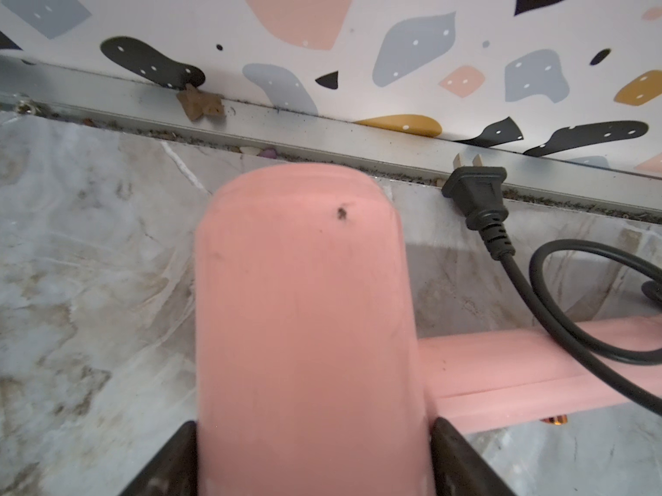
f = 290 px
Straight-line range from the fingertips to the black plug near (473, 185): 5.3 inches.
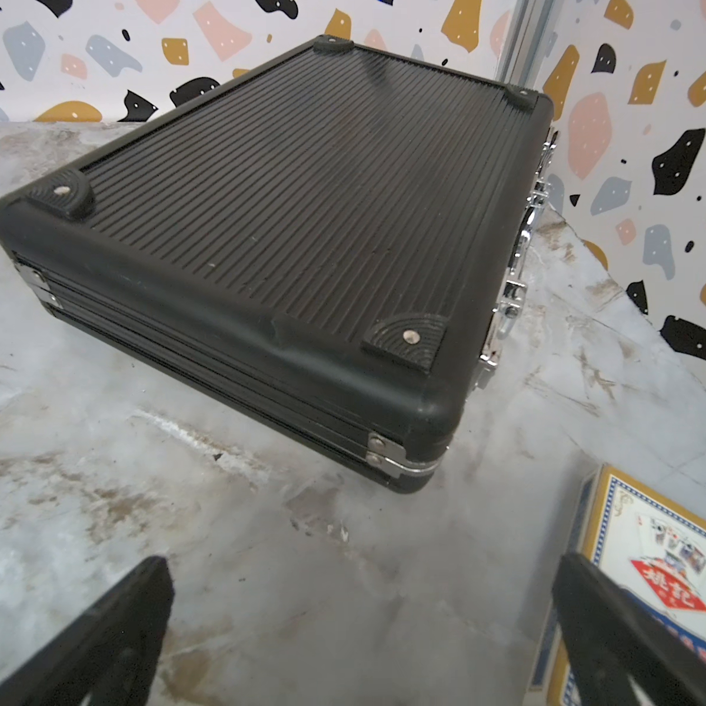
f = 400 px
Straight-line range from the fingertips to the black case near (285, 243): 4.6 inches.
